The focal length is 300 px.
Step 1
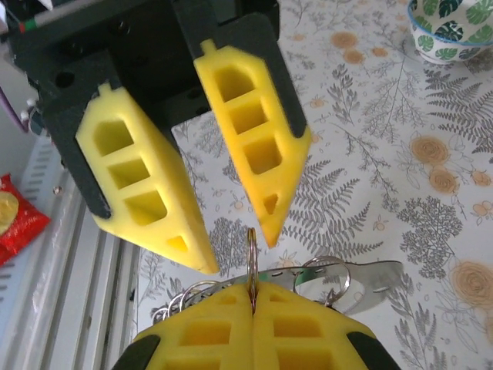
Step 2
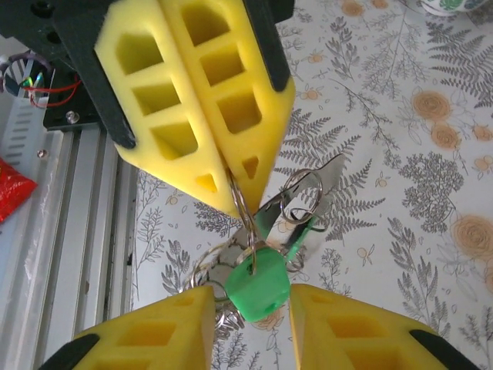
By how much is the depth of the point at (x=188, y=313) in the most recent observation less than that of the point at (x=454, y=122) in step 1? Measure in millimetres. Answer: 282 mm
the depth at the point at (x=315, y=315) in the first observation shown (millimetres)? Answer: 70 mm
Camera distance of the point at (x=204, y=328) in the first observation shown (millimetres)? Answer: 71 mm
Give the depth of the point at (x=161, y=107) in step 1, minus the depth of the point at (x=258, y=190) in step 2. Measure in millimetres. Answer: 46 mm
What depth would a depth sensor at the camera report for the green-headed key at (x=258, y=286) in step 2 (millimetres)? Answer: 99 mm
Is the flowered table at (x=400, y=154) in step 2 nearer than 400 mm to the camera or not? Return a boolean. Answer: true
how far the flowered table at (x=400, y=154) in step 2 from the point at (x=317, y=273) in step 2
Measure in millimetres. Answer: 150 mm
